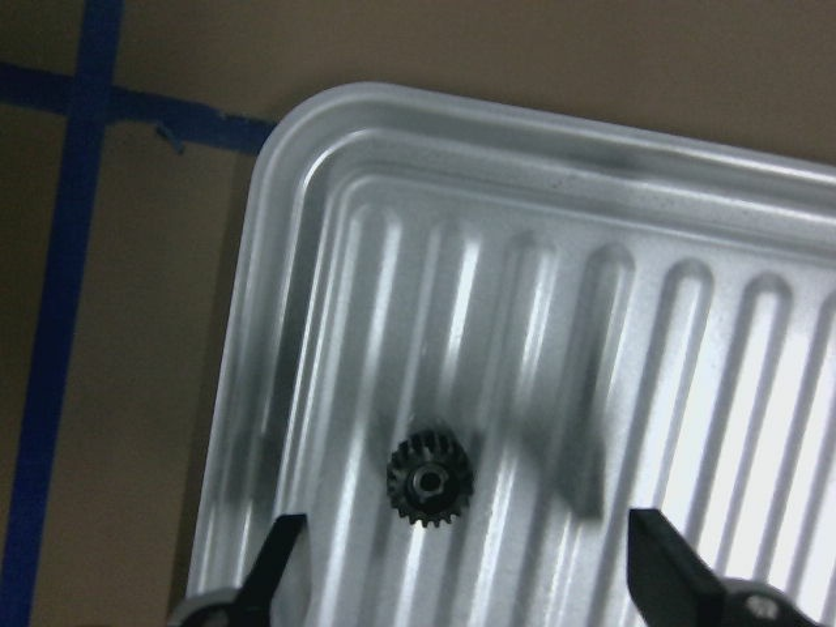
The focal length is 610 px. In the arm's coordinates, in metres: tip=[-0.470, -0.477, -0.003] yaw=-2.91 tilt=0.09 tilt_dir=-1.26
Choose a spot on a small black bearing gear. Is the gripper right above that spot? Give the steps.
Small black bearing gear: at (427, 470)
Where the gripper would land: (465, 532)
Offset right in the image ~ -0.009 m
Offset up in the image ~ 0.020 m
Image right, in the arm's axes = (cos(yaw), sin(yaw)) = (cos(-2.91), sin(-2.91)) = (-0.973, -0.230)
Image up, in the arm's axes = (-sin(yaw), cos(yaw)) = (0.230, -0.973)
Move = offset right * image right + offset up * image up = -0.009 * (-0.973, -0.230) + 0.020 * (0.230, -0.973) = (0.013, -0.017) m
Goal = tip + move = (-0.470, -0.477) + (0.013, -0.017) = (-0.457, -0.494) m
Distance to move = sqrt(0.013**2 + (-0.017)**2) = 0.021 m
Lined up (within 0.02 m)? 0.021 >= 0.02, so no
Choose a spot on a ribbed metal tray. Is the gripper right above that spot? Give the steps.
Ribbed metal tray: at (602, 297)
Where the gripper would land: (465, 532)
Offset right in the image ~ 0.036 m
Offset up in the image ~ 0.061 m
Image right, in the arm's axes = (cos(yaw), sin(yaw)) = (cos(-2.91), sin(-2.91)) = (-0.973, -0.230)
Image up, in the arm's axes = (-sin(yaw), cos(yaw)) = (0.230, -0.973)
Move = offset right * image right + offset up * image up = 0.036 * (-0.973, -0.230) + 0.061 * (0.230, -0.973) = (-0.021, -0.068) m
Goal = tip + move = (-0.470, -0.477) + (-0.021, -0.068) = (-0.491, -0.545) m
Distance to move = sqrt((-0.021)**2 + (-0.068)**2) = 0.071 m
Lined up (within 0.02 m)? 0.071 >= 0.02, so no
